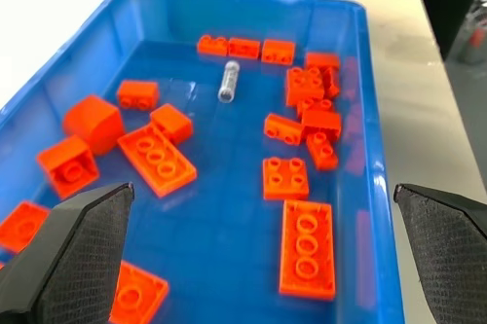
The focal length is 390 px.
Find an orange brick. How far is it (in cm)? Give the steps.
Pixel: (306, 265)
Opposite edges: (281, 249), (332, 249)
Apparent size = 332 - 281 = 51 px
Real size ≈ 2.9 cm
Depth = focal length · real size / apparent size = 390 · 2.9 / 51 = 22.2 cm
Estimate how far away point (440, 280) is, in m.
0.078
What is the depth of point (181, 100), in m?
0.317
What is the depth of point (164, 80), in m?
0.336
